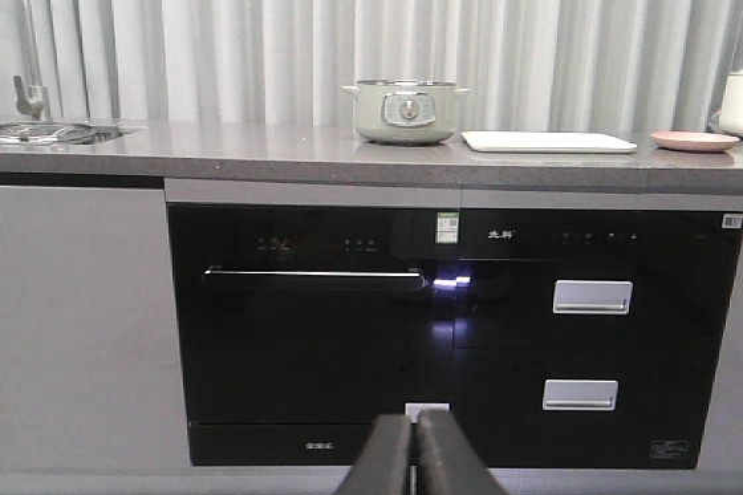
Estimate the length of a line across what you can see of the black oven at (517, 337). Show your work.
Real span: about 117.0 cm
Edges: (179, 333), (719, 340)
Span in the image = sqrt((719 - 179)^2 + (340 - 333)^2) = 540 px
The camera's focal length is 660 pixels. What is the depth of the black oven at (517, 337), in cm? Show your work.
Depth = focal length * real span / span in the image = 660 * 117.0 / 540 = 143.0 cm
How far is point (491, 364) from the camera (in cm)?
145.7
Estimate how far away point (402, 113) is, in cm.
146.2
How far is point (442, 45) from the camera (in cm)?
184.2
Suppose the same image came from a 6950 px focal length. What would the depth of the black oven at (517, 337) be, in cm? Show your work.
Depth = focal length * real span / span in the image = 6950 * 117.0 / 540 = 1505.8 cm
